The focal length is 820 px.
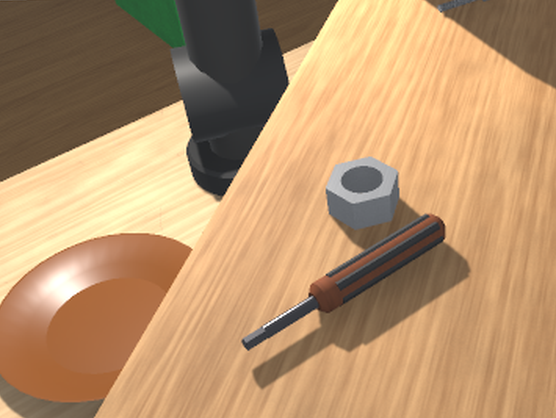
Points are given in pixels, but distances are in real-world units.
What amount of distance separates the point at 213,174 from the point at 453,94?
462 millimetres

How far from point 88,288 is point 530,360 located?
589 millimetres

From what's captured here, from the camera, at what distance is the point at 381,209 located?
392 mm

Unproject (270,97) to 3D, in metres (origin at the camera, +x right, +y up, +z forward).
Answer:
(-0.007, 0.114, 0.855)

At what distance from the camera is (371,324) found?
1.148 ft

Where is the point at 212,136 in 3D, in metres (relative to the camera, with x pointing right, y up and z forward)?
(-0.069, 0.076, 0.886)

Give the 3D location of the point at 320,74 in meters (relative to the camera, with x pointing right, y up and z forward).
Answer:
(0.026, 0.083, 0.508)

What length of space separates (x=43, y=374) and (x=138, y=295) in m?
0.120

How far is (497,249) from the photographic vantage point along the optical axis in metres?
0.373

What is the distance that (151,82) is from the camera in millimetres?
2913

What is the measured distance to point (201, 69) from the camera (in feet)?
2.760

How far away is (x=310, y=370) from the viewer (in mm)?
336

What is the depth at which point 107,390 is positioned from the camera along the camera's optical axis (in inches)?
28.06

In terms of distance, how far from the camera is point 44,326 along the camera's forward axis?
802 mm

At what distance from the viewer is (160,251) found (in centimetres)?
84.2
